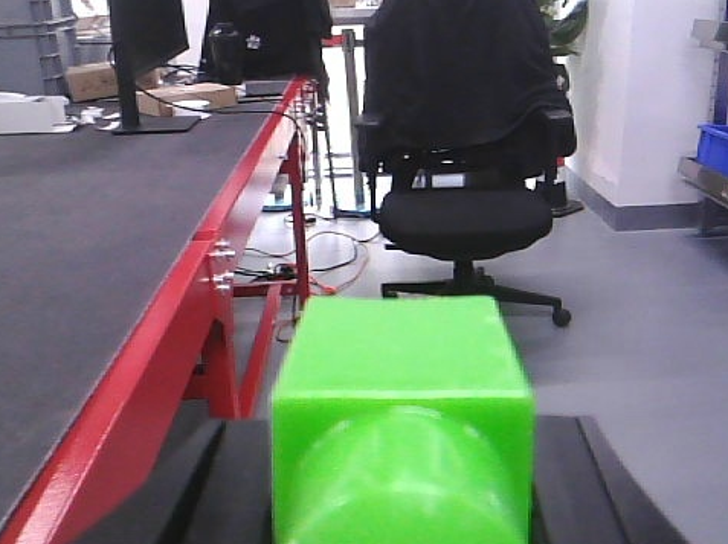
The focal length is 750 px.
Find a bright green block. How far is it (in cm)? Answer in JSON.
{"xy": [402, 401], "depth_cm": 8.9}
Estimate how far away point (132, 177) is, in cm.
134.5
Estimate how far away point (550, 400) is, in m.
1.975
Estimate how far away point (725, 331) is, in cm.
228.3
